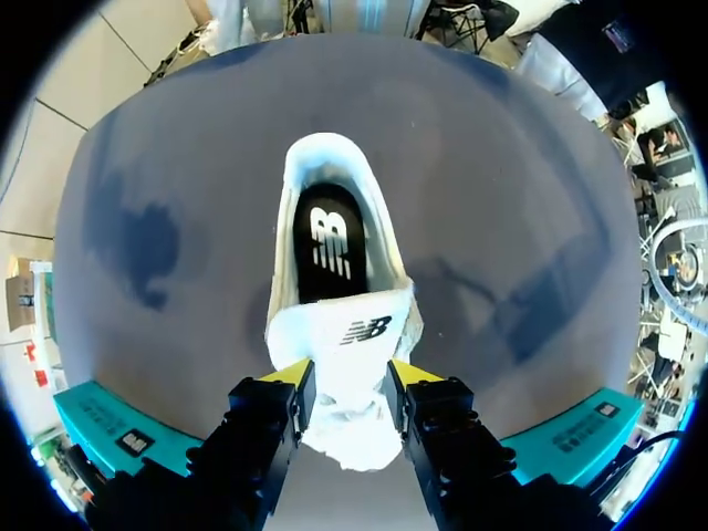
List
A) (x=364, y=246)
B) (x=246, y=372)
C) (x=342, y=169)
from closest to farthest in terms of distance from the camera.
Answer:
(x=342, y=169), (x=364, y=246), (x=246, y=372)

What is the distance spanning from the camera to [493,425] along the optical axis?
222 mm

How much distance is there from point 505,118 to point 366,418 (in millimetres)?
407

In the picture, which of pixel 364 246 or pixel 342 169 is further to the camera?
pixel 364 246

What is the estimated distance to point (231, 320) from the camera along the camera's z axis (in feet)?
0.729

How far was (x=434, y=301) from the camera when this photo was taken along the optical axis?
0.226 metres

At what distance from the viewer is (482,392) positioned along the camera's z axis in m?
0.224

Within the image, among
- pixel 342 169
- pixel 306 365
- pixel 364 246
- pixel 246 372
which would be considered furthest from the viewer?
pixel 246 372

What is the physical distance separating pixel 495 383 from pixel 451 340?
95 mm

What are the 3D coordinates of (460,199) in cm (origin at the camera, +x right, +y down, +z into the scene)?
(12.0, -7.9, 23.1)

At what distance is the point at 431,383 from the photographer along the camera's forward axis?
83 millimetres

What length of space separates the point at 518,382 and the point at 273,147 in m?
0.421

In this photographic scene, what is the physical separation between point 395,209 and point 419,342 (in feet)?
0.451

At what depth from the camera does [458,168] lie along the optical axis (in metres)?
0.232

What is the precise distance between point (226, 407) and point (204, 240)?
0.657 feet

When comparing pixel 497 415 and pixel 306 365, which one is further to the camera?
pixel 497 415

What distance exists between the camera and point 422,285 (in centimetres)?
22.7

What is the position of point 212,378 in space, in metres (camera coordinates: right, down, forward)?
(-0.164, 0.127, 0.219)

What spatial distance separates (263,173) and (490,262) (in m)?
0.270

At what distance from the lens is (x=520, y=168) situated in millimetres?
235

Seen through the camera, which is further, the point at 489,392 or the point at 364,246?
the point at 489,392

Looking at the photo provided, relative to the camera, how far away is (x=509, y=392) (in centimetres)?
22.4

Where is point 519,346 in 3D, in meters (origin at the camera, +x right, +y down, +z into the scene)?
(0.209, 0.095, 0.226)
